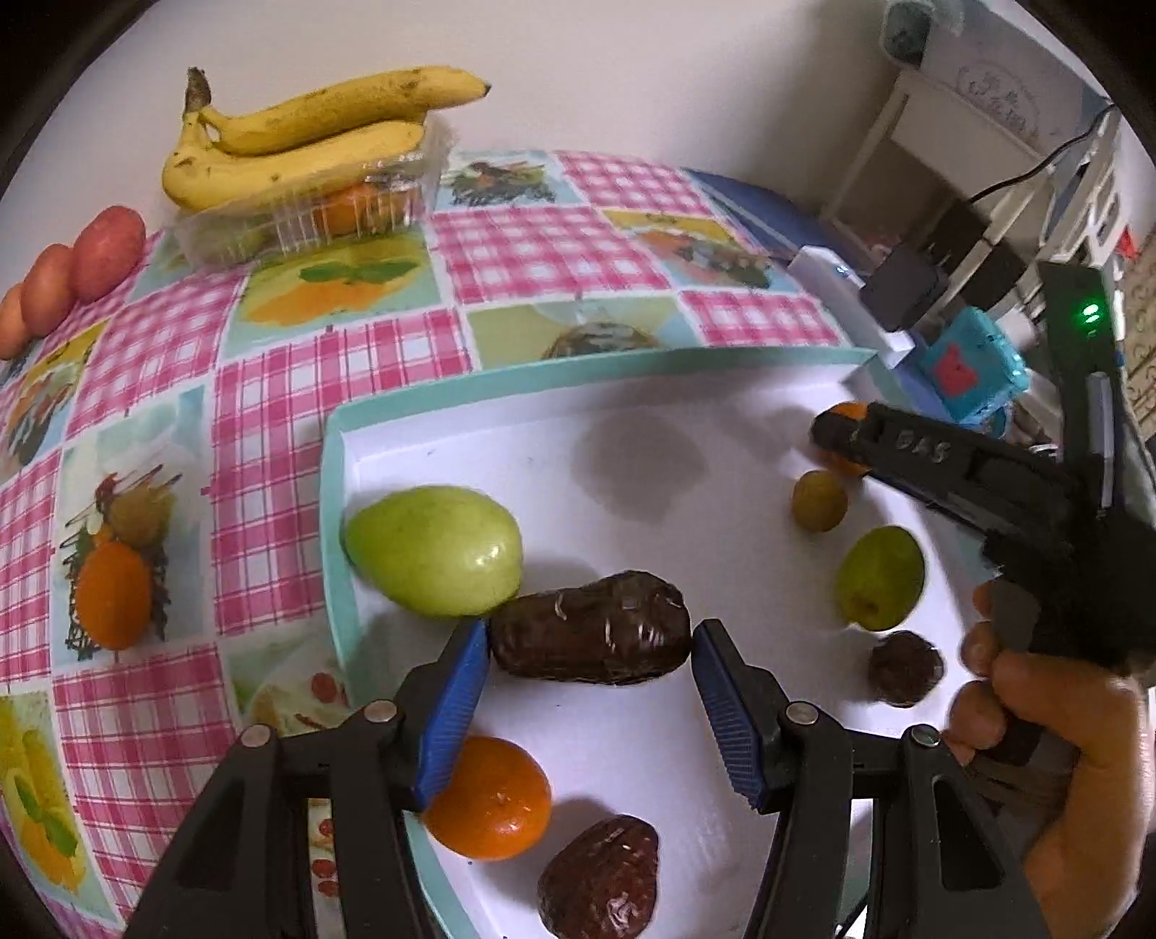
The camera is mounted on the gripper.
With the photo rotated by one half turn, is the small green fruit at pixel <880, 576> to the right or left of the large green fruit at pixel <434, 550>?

Left.

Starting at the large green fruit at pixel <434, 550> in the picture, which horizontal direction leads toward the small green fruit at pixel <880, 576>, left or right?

Right.

